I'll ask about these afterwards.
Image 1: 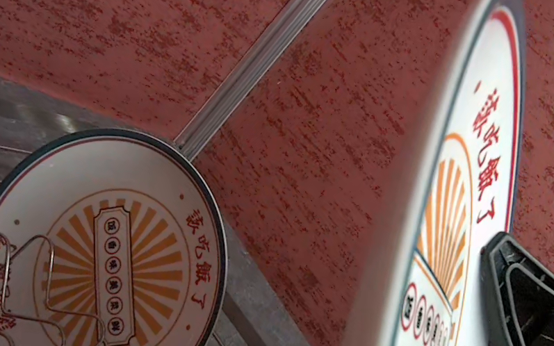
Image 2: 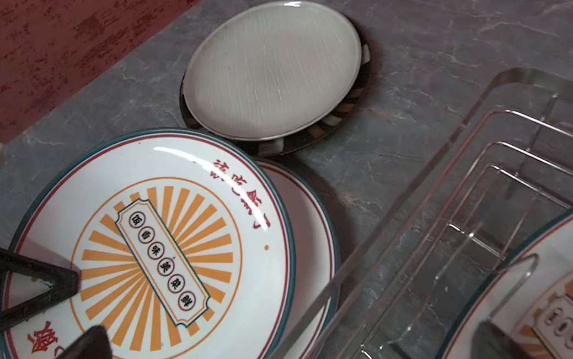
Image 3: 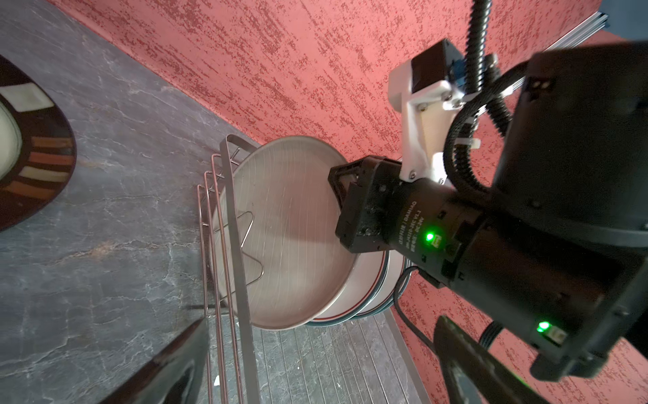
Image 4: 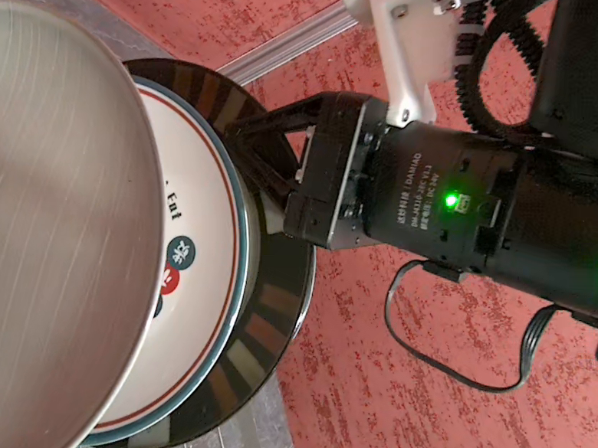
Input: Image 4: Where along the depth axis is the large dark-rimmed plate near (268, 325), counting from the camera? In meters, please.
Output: 0.286
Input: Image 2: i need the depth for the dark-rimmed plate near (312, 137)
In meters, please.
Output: 0.359
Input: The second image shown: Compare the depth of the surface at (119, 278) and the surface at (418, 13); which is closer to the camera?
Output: surface at (119, 278)
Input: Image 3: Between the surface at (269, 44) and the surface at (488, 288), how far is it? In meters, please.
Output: 0.528
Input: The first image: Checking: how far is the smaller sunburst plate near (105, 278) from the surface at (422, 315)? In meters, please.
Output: 0.253
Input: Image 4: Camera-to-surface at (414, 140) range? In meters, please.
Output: 0.242
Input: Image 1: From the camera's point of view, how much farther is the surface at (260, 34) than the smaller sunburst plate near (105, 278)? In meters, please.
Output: 0.549
